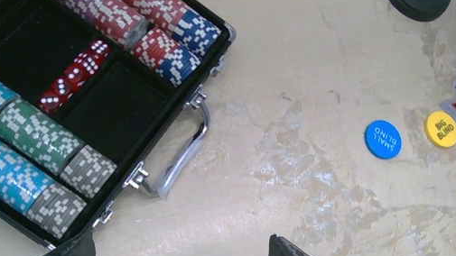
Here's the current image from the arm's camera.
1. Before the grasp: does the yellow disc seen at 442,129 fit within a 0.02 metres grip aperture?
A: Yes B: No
B
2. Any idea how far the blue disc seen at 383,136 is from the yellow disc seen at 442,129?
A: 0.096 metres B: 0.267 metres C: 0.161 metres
A
